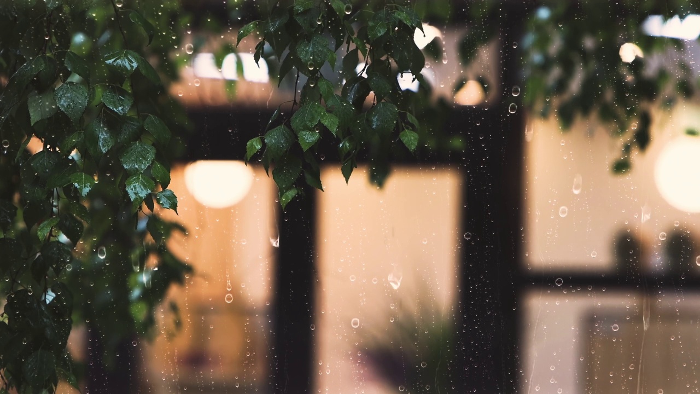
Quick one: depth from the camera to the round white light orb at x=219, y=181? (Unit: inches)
142.2 inches.
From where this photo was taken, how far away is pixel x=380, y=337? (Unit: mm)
3601 millimeters.
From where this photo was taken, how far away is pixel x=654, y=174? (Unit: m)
3.617 meters.
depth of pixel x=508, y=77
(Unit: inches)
141.2 inches.
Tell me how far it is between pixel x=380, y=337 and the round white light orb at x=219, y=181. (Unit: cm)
113.4 centimeters.
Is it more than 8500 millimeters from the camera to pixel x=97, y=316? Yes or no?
No.
